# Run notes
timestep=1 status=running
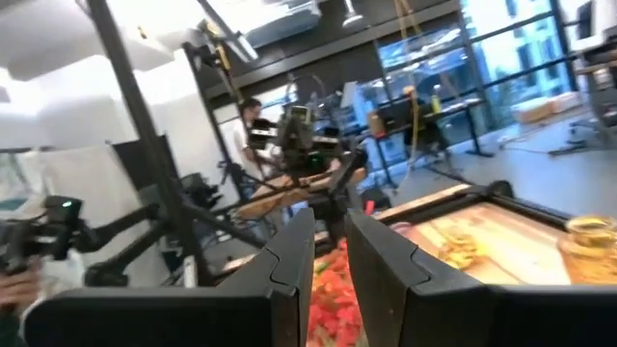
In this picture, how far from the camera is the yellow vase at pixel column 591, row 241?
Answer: 0.33 metres
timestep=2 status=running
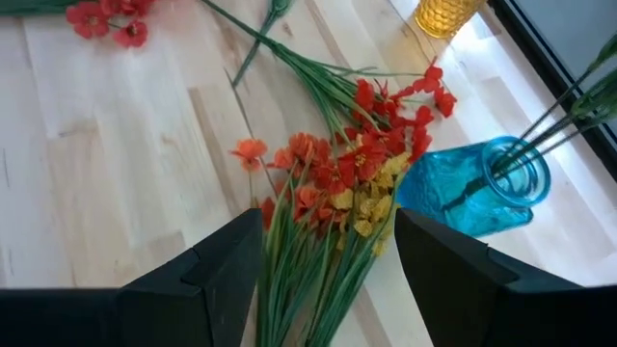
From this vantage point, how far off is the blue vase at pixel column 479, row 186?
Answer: 0.20 metres
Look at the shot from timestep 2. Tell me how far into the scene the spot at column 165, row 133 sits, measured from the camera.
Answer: 0.30 metres
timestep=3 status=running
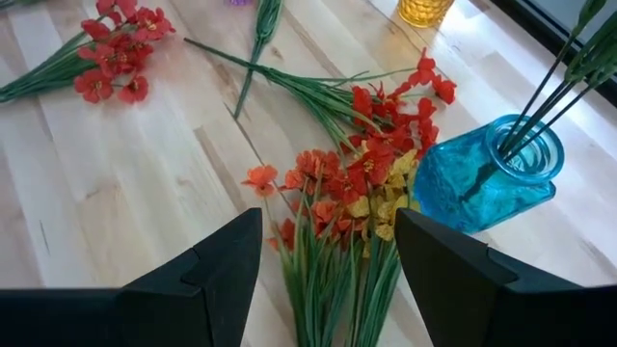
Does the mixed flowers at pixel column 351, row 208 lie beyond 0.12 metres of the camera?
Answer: yep
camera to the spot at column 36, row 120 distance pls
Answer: 0.34 metres
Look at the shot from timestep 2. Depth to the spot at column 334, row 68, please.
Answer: 0.35 metres
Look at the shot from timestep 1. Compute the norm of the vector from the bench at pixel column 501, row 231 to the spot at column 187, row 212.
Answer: 0.67 metres
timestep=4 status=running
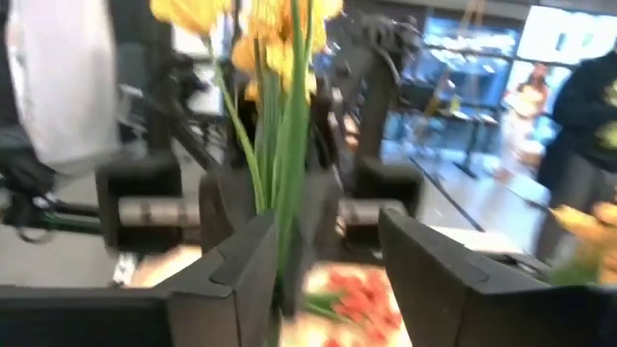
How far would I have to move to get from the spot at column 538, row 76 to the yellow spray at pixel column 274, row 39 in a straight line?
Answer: 4.92 metres
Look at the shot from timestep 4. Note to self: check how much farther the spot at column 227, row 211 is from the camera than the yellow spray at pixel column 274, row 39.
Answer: 0.02 metres
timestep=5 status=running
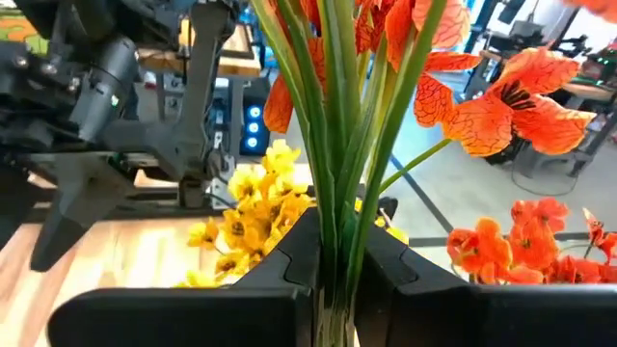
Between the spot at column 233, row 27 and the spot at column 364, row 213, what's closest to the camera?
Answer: the spot at column 364, row 213
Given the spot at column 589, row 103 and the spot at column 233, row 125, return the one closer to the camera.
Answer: the spot at column 233, row 125
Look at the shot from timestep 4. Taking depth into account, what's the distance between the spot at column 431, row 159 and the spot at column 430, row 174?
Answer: 0.42 metres
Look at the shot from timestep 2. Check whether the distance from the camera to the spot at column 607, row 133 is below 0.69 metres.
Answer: yep
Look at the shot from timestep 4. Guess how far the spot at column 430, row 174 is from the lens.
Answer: 3.89 metres
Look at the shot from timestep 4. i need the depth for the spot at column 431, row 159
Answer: 4.22 metres
